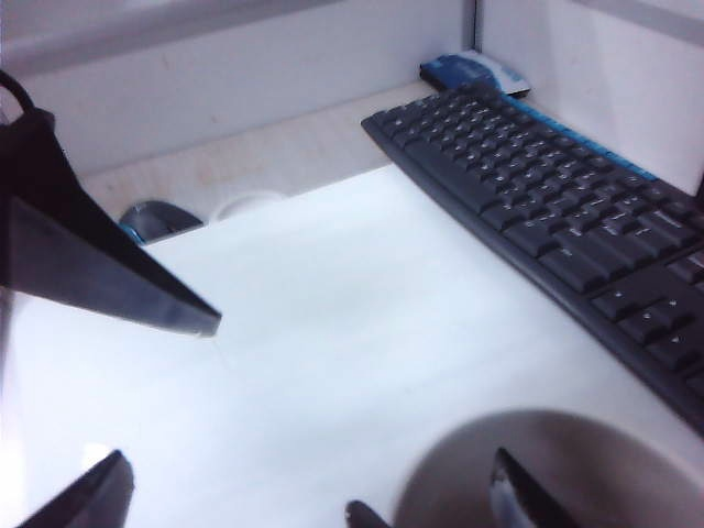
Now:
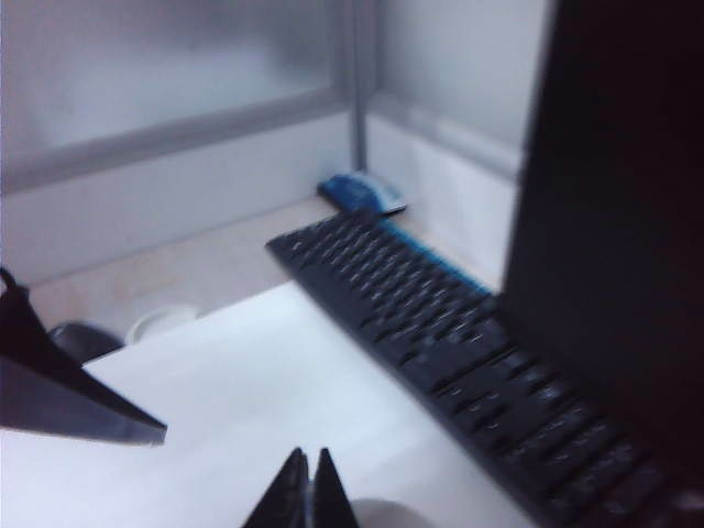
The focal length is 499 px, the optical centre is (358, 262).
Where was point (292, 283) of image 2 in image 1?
[393, 164]
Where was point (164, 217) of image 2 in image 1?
[249, 96]
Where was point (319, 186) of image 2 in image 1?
[423, 67]
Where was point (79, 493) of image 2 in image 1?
[154, 375]
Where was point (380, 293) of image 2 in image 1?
[505, 175]
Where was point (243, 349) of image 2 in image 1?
[336, 235]
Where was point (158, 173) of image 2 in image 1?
[244, 42]
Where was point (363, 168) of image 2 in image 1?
[476, 49]
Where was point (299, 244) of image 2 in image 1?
[402, 120]
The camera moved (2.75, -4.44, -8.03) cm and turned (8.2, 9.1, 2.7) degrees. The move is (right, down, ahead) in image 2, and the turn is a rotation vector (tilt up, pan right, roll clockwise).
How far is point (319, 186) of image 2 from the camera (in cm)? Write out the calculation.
In image 1: (423, 67)
Lens distortion: small
Without the rotation = (423, 67) rotated by (-8.2, -9.1, -2.7) degrees = (335, 146)
Parallax in y = 146 - 186 = -40 px
Pixels from centre = 146 - 262 = -116 px
Depth = (focal length × move down - pixels from centre × move ahead) / parallax = (499 × (-4.44) - (-116) × (-8.03)) / (-40) = (-2215.56 - 931.48) / (-40) = -3147.04 / (-40) = 78.7 cm
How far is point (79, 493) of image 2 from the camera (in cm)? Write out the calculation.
In image 1: (154, 375)
Lens distortion: small
Without the rotation = (154, 375) rotated by (-8.2, -9.1, -2.7) degrees = (49, 480)
Parallax in x = 49 - 79 = -30 px
Pixels from centre = 49 - 358 = -309 px
Depth = (focal length × move right - pixels from centre × move ahead) / parallax = (499 × 2.75 - (-309) × (-8.03)) / (-30) = (1372.25 - 2481.27) / (-30) = -1109.02 / (-30) = 37.0 cm
